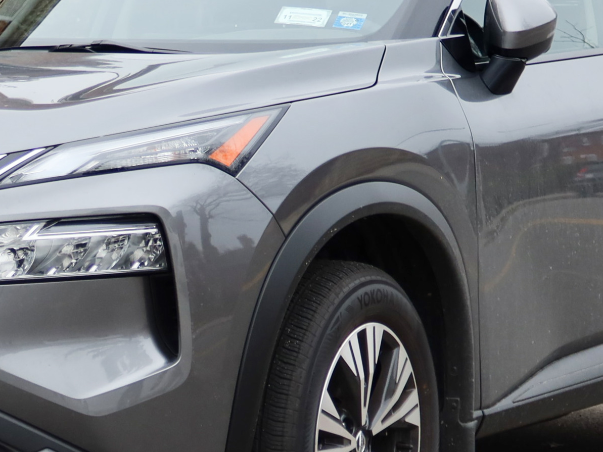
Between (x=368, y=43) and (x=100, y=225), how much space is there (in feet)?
3.70

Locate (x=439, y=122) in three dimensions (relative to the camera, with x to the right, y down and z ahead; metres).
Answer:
(0.33, -0.25, 4.86)

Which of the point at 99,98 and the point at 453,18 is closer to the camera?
the point at 99,98

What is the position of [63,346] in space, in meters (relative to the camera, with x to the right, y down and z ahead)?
(-0.48, 0.25, 4.03)

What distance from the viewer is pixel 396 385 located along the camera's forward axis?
472 centimetres

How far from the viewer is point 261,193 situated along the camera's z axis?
169 inches

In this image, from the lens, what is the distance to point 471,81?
5.05 metres

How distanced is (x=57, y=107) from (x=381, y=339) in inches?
38.1

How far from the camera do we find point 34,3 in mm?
5406

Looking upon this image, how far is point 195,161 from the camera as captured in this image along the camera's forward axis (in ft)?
13.8

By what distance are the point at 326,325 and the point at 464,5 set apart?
117 cm

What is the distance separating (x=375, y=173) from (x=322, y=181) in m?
0.22

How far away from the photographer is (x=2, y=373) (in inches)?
157

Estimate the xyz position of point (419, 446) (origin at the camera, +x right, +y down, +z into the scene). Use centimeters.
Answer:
(28, 53, 481)

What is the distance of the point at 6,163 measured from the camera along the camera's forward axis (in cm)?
405

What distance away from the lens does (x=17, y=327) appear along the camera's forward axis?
399 cm

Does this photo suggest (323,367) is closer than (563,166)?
Yes

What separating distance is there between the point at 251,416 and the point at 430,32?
1260 millimetres

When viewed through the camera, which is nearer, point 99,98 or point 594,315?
point 99,98

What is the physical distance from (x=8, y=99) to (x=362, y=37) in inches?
40.9

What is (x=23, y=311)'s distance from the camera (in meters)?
3.99
